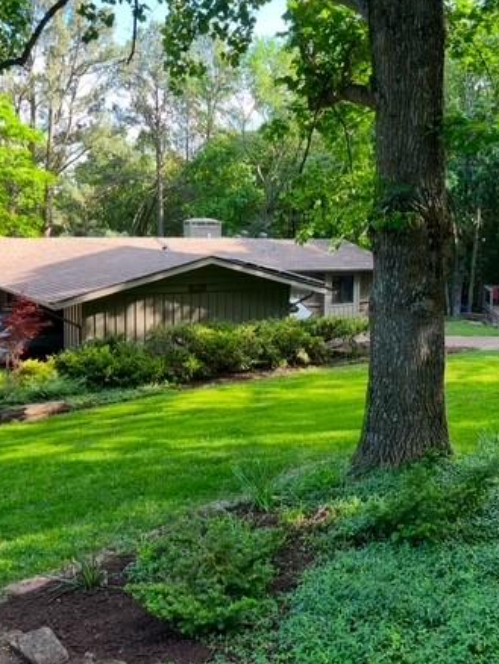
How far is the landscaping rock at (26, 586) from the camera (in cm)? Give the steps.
Endpoints: (6, 592), (56, 578)
Real span: about 33.6 cm
Span in pixels = sqrt((56 - 6)^2 + (592 - 578)^2) = 52 px
Focal length: about 690 px
Depth = focal length * real span / span in pixels = 690 * 33.6 / 52 = 445.8 cm
